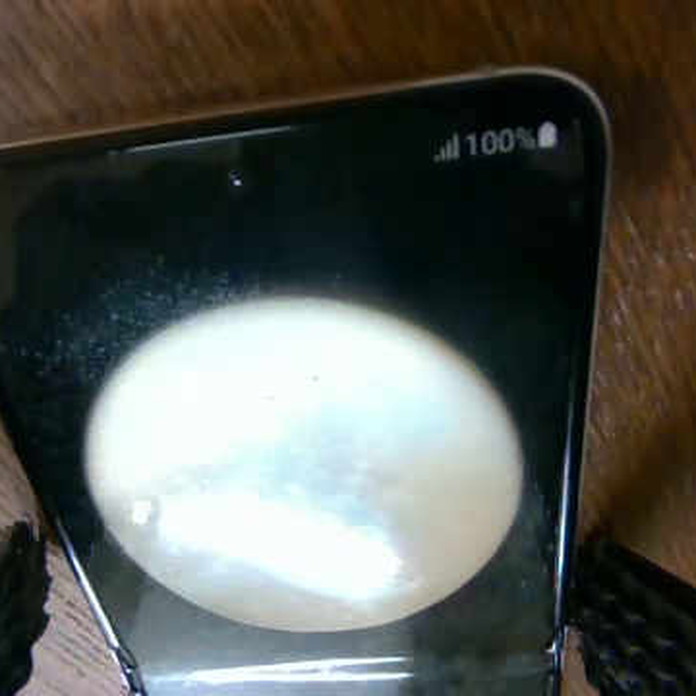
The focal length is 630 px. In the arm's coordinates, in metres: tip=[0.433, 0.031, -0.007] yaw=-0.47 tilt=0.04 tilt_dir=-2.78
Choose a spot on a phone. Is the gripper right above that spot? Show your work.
Phone: at (279, 287)
Going straight down, the gripper lands at: (316, 571)
Gap right in the image: about -0.004 m
Gap up in the image: about 0.048 m
Image right, in the arm's axes = (cos(yaw), sin(yaw)) = (cos(-0.47), sin(-0.47)) = (0.892, -0.453)
Image up, in the arm's axes = (-sin(yaw), cos(yaw)) = (0.453, 0.892)
Move = gap right * image right + gap up * image up = -0.004 * (0.892, -0.453) + 0.048 * (0.453, 0.892) = (0.018, 0.045) m
Target = tip + move = (0.433, 0.031) + (0.018, 0.045) = (0.451, 0.076) m
Distance to move = sqrt(0.018^2 + 0.045^2) = 0.048 m
Lined up (within 0.02 m)? 0.048 >= 0.02, so no
